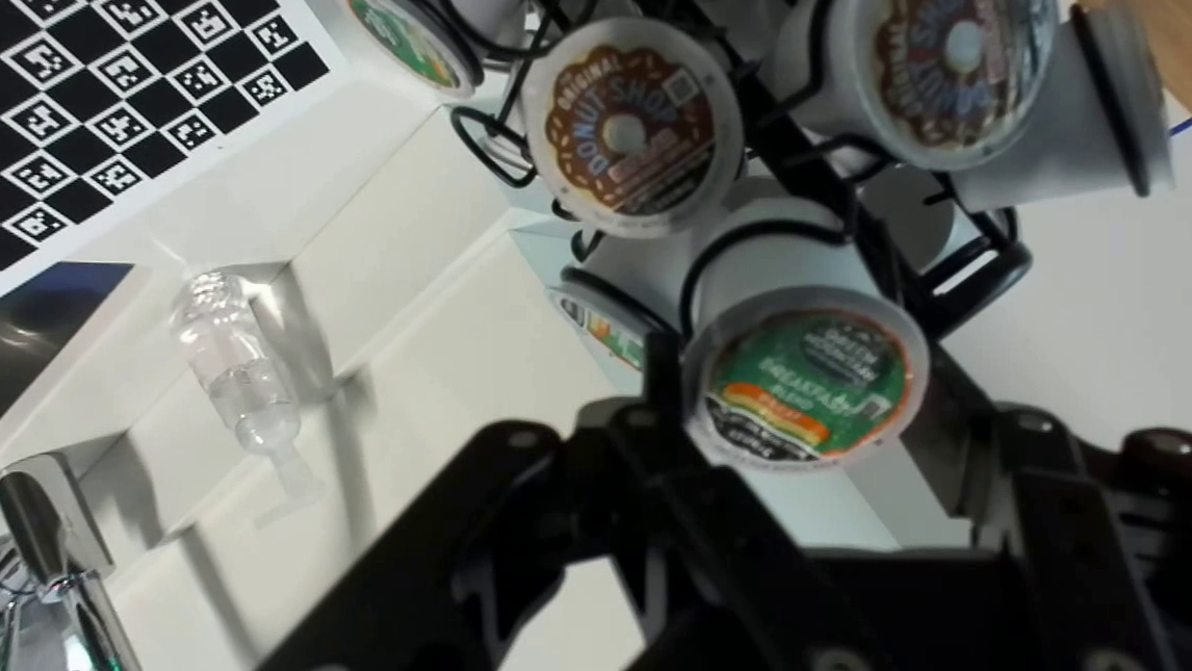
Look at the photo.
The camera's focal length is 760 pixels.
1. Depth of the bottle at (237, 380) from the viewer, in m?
0.554 m
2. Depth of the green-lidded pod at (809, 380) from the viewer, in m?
0.143 m
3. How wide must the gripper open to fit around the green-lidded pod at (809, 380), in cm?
4.4 cm
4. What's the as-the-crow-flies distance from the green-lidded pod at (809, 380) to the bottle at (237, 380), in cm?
52.8 cm
